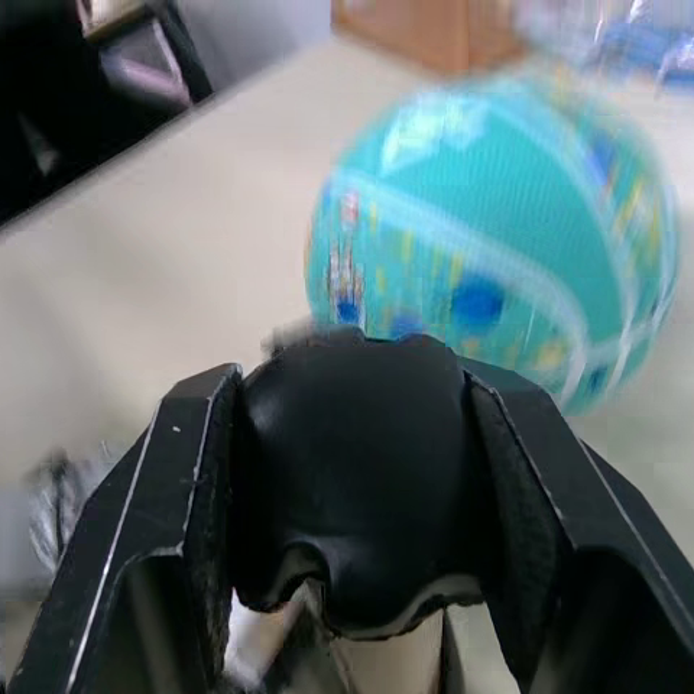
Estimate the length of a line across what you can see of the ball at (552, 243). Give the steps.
Actual span: about 15.8 cm
Endpoints: (336, 165), (675, 288)
Span in pixels = sqrt((675 - 336)^2 + (288 - 165)^2) = 361 px
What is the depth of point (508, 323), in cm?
22.1
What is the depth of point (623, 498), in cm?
6.1
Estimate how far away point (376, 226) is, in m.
0.239
